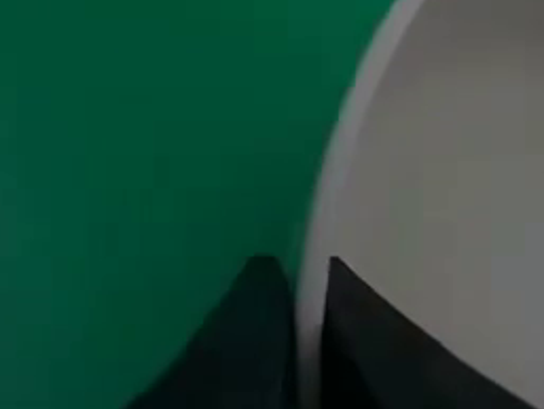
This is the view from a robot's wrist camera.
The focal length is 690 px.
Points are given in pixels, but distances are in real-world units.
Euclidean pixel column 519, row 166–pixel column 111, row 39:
13.2 cm
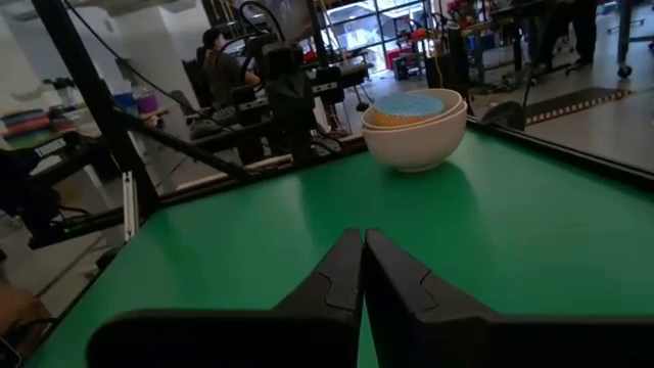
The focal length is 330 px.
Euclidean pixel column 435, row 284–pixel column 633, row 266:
32.4 cm
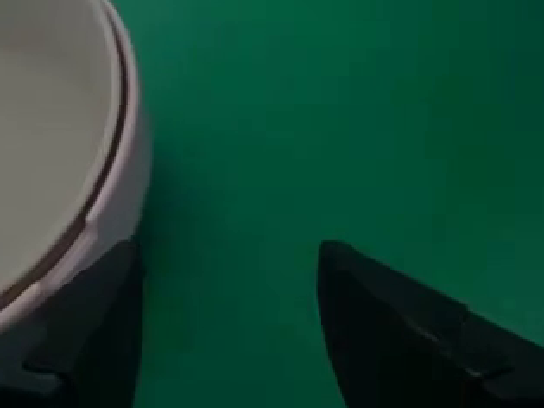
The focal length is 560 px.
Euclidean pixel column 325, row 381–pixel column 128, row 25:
23.1 cm
